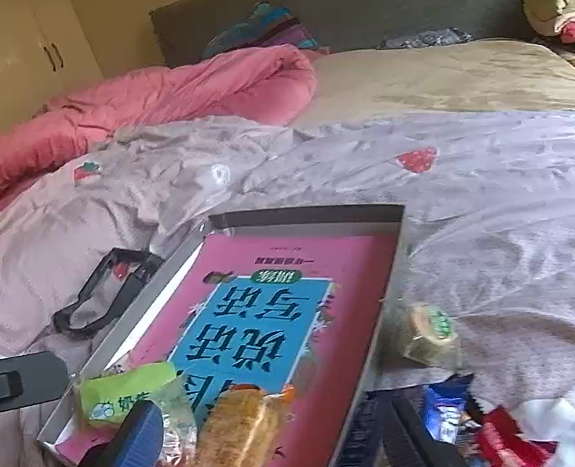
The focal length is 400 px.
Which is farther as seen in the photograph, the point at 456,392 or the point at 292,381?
the point at 292,381

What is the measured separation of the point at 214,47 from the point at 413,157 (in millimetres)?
1937

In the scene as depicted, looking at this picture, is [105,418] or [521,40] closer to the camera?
[105,418]

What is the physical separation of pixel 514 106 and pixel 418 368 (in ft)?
2.197

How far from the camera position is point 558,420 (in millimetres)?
166

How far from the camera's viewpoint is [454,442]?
15.1 centimetres

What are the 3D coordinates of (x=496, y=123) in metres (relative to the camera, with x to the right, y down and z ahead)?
(0.333, -0.190, 0.559)

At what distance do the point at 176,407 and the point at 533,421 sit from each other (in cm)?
20.7

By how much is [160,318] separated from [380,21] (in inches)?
76.40

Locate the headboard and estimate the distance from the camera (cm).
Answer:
(344, 0), 179.8 cm

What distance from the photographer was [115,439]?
85 millimetres

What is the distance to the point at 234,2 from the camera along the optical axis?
1992mm

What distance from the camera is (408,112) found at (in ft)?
2.478

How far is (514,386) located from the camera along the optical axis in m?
0.196

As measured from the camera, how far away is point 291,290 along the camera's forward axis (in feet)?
1.116

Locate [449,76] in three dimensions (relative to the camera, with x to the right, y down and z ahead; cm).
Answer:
(43.5, -44.5, 96.0)

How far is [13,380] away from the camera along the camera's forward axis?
0.344 ft
